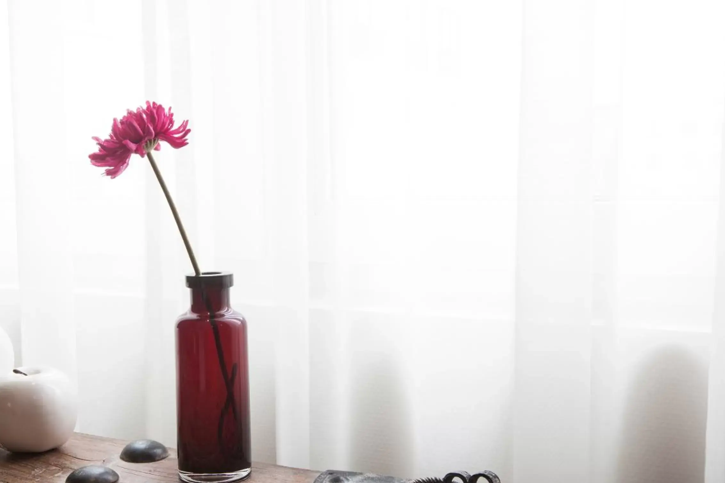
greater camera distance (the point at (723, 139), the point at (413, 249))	point at (413, 249)
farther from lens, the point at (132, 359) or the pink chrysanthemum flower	point at (132, 359)
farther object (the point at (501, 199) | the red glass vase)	point at (501, 199)
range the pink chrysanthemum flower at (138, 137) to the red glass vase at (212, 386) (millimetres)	206
